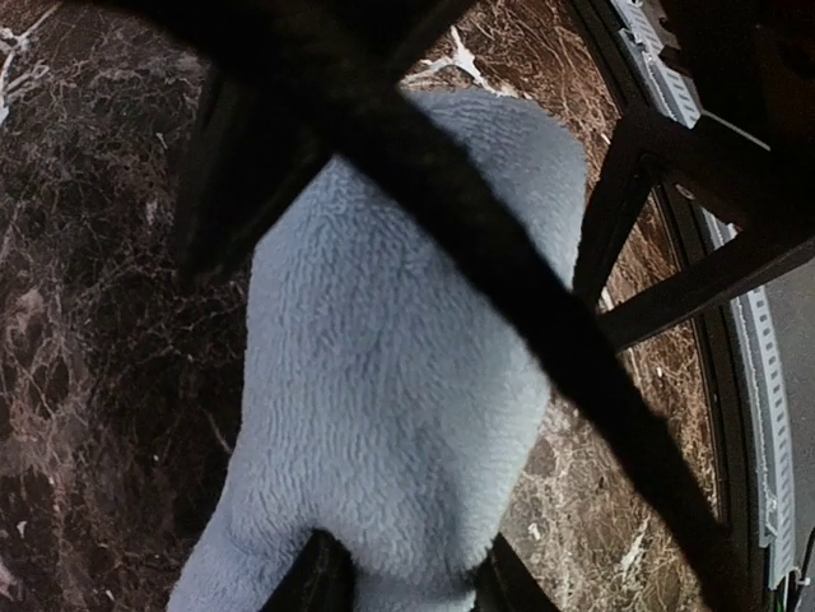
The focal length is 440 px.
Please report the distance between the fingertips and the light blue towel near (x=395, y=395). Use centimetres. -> Roughly 4.3 centimetres
